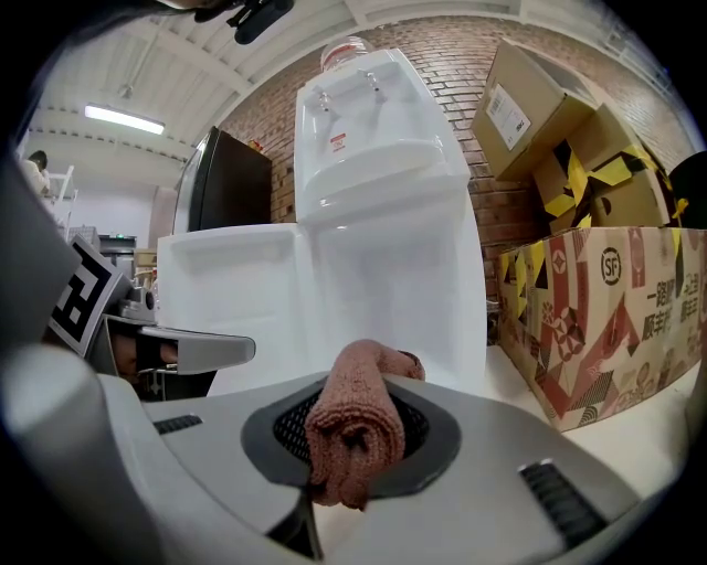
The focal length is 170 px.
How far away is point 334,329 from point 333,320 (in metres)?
0.018

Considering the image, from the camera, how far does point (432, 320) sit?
386 mm

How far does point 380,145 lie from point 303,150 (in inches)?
8.12

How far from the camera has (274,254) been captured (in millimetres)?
317

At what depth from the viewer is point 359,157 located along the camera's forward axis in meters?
0.206

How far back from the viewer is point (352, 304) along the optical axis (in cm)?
38.3

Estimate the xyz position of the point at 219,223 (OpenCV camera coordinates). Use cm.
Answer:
(-55.2, -24.2, 55.6)

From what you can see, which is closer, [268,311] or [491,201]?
[268,311]

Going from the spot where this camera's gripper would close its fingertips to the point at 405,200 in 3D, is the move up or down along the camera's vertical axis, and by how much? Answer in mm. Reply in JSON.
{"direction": "up", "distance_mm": 187}

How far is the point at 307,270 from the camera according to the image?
307mm

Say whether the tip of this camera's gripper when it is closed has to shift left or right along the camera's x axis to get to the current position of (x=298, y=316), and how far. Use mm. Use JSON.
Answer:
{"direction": "left", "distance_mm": 99}

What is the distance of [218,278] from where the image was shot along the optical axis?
0.274 m

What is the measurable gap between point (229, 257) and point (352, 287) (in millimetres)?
274

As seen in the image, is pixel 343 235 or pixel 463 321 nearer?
pixel 463 321

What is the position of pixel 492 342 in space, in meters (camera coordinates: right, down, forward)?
(0.468, 0.205, 0.451)

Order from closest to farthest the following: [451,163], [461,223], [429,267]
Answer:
[451,163] < [461,223] < [429,267]

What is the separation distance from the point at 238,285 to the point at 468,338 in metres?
0.422

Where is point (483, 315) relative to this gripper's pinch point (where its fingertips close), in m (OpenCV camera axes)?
(0.205, -0.003, 0.109)

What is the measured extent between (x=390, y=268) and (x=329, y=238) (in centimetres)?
18.3

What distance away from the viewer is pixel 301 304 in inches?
11.88

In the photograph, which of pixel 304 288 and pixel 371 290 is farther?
pixel 371 290

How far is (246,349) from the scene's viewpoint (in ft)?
0.448

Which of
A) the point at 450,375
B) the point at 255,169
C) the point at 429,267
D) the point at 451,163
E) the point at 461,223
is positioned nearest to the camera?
the point at 451,163

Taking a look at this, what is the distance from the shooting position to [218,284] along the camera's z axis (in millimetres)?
273

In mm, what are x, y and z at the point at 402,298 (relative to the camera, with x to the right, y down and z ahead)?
(126, 42, 417)

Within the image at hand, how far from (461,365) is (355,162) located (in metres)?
0.363

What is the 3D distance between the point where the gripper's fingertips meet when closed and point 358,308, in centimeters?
29.6
